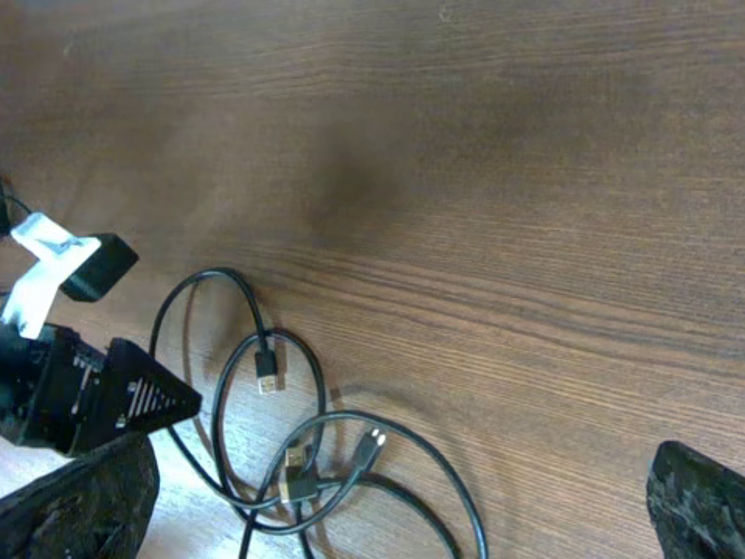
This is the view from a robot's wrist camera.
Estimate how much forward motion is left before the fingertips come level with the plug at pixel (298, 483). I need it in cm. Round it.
19 cm
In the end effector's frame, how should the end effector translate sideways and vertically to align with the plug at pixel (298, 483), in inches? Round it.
Left: 3 in, down: 8 in
